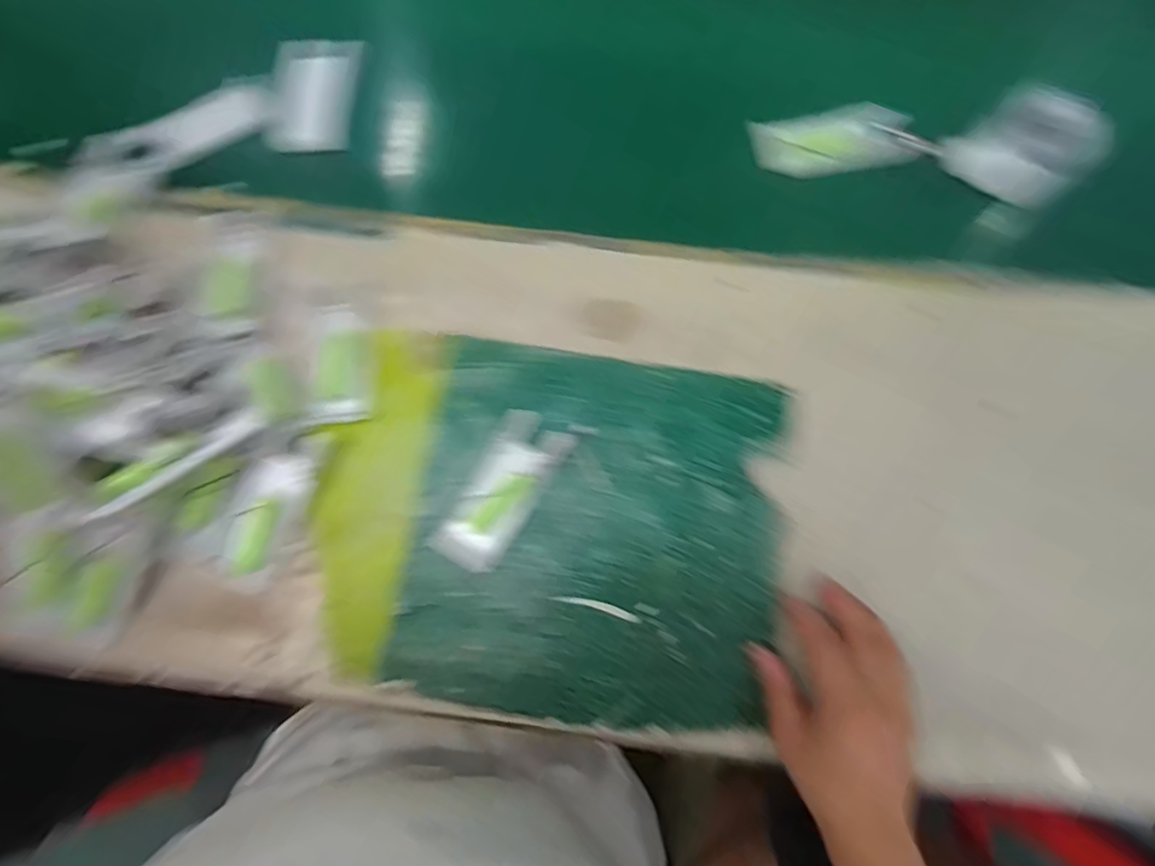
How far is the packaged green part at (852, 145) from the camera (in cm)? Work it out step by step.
Opposite edges: (758, 166), (925, 140)
Real span ≈ 13.4 cm
Span in the image = √((925 − 758)² + (166 − 140)²) = 169 px
Focal length ≈ 550 px
Distance from the camera = focal length × real span / span in the image = 550 × 13.4 / 169 = 43.6 cm
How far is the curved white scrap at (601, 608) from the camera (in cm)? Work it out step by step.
Opposite edges: (552, 596), (641, 622)
Real span ≈ 6.1 cm
Span in the image = √((641 − 552)² + (622 − 596)²) = 93 px
Distance from the camera = focal length × real span / span in the image = 550 × 6.1 / 93 = 36.1 cm
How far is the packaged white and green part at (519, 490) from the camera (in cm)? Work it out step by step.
Opposite edges: (577, 427), (471, 572)
Real span ≈ 12.2 cm
Span in the image = √((577 − 471)² + (572 − 427)²) = 180 px
Distance from the camera = focal length × real span / span in the image = 550 × 12.2 / 180 = 37.3 cm
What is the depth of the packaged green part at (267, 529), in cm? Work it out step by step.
Opposite edges: (291, 452), (243, 589)
Real span ≈ 9.5 cm
Span in the image = √((291 − 243)² + (589 − 452)²) = 145 px
Distance from the camera = focal length × real span / span in the image = 550 × 9.5 / 145 = 36.0 cm
